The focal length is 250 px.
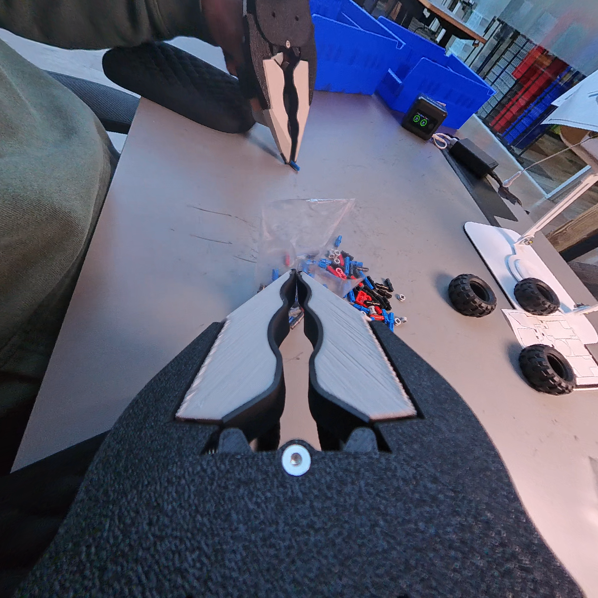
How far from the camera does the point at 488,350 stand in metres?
0.289

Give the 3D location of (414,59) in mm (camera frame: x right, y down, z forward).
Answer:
(322, -669, 701)

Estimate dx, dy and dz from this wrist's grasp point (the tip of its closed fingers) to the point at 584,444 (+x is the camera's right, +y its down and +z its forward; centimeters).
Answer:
(30.1, 16.8, 11.2)

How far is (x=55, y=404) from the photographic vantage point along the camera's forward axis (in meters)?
0.140

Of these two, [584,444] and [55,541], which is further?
[584,444]

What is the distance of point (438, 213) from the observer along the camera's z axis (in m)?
0.420

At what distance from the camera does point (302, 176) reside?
338 mm

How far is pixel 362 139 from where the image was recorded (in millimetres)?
465

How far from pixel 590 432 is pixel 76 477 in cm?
45.9

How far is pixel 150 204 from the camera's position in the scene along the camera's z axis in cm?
23.0

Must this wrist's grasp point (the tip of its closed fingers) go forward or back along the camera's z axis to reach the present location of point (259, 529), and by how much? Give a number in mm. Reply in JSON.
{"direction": "back", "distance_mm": 110}

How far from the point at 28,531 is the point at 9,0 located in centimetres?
44.0

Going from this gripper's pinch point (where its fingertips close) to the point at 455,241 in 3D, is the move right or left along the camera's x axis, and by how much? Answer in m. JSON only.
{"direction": "right", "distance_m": 0.243}

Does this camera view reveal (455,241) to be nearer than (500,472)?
No

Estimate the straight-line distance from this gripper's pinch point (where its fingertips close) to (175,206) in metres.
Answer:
0.164

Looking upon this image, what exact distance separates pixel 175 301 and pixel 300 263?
0.110 meters

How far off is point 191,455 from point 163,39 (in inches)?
17.59

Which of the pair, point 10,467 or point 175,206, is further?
point 175,206

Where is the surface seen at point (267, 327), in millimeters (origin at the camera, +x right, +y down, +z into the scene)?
(-12, 11, 93)

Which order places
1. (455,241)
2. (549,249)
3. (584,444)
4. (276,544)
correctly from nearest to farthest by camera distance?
(276,544) → (584,444) → (455,241) → (549,249)

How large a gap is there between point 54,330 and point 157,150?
0.681 feet

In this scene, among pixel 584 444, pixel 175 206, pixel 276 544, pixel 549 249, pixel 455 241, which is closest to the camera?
pixel 276 544

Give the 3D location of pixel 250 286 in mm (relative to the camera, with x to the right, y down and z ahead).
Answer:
(-43, -11, 223)

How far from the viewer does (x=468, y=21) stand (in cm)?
431.3

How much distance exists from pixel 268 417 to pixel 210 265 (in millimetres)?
175

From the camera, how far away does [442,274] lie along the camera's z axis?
1.095 feet

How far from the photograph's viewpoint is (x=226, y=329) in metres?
0.092
